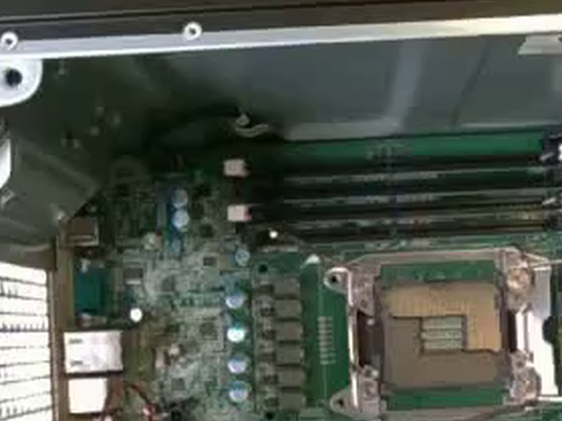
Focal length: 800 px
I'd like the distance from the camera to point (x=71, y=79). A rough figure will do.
Approx. 0.25 m.
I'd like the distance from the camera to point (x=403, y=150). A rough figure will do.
Approx. 0.36 m.
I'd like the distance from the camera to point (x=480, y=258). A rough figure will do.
Approx. 0.35 m.
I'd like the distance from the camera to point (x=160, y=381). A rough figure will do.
Approx. 0.36 m.
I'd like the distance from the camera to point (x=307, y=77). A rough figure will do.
Approx. 0.27 m.
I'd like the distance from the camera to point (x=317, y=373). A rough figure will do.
Approx. 0.35 m.
